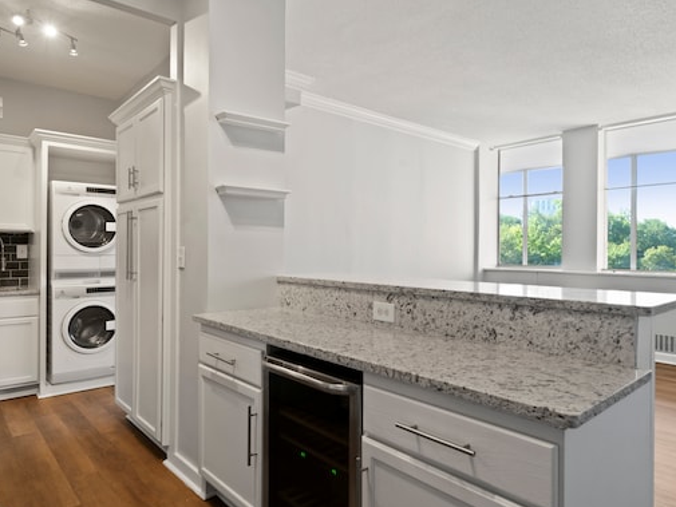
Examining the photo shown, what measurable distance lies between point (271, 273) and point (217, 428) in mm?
871

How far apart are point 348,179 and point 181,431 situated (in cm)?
335

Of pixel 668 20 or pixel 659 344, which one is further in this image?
pixel 659 344

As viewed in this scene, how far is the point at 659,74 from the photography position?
156 inches

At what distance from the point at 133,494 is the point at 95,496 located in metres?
0.17

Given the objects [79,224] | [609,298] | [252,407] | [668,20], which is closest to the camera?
[609,298]

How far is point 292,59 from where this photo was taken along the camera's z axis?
12.9 ft

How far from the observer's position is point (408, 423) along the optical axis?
1278 millimetres

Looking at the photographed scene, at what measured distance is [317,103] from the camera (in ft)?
16.1

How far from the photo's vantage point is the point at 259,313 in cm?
238

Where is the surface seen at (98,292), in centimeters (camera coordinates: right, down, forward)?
(-203, 33, 401)

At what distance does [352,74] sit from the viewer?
165 inches

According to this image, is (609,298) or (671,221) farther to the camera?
(671,221)

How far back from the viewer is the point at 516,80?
427cm

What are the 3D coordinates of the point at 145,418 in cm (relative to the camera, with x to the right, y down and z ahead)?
(-119, 102, 291)

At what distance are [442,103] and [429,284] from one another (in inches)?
140

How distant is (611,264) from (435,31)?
3.97 m

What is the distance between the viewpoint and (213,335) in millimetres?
2202

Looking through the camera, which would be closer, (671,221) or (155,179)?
(155,179)

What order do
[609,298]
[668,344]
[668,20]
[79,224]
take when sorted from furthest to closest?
[668,344]
[79,224]
[668,20]
[609,298]

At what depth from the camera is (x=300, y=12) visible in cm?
312

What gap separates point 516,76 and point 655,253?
114 inches

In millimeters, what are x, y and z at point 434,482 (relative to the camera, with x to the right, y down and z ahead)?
(253, 598, 1199)
